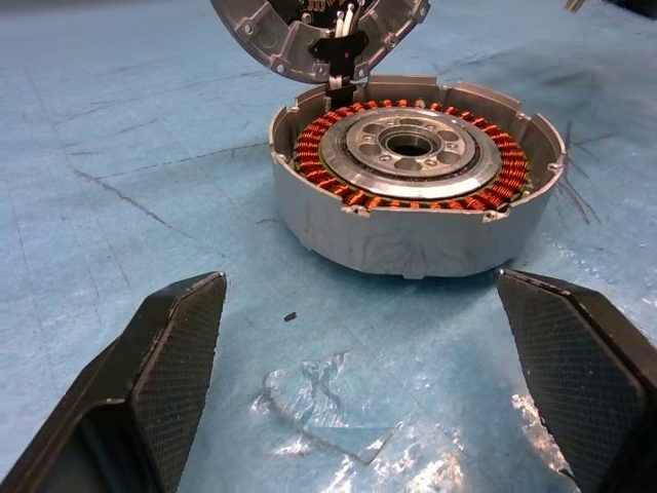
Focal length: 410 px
* **pixel [182, 74] vs pixel [486, 268] depth delta:** 14 centimetres
* **pixel [585, 59] vs pixel [278, 253] depth delta:** 14 centimetres
* **pixel [53, 188] vs pixel [547, 393] depth delta:** 8 centimetres
* **depth to pixel [304, 375]:** 11 centimetres
* **distance from pixel [278, 253] to pixel [585, 59]:** 28 centimetres
* **3D dist pixel [53, 188] to pixel [547, 393]:** 19 centimetres
